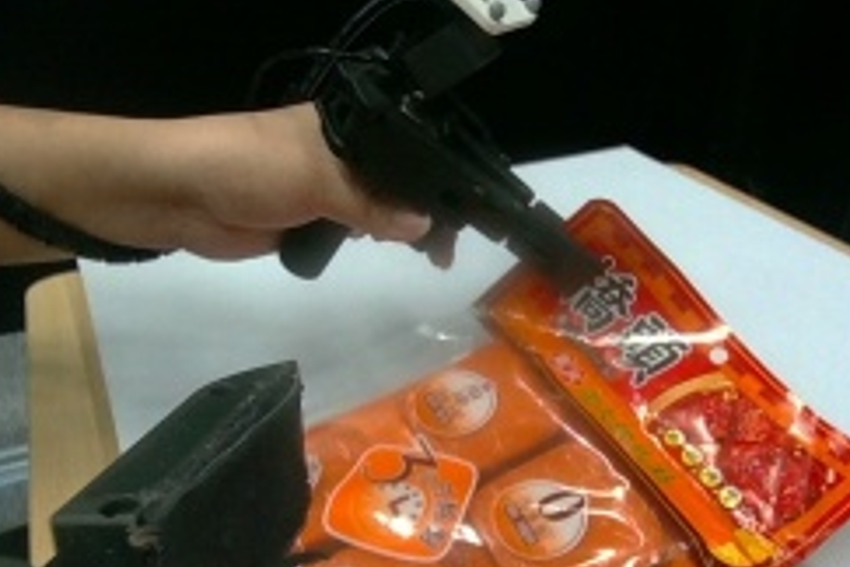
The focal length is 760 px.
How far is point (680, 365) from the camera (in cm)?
33.3
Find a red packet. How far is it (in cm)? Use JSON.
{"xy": [760, 474], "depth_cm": 29.8}
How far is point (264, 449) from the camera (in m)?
0.083
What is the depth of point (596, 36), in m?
1.432
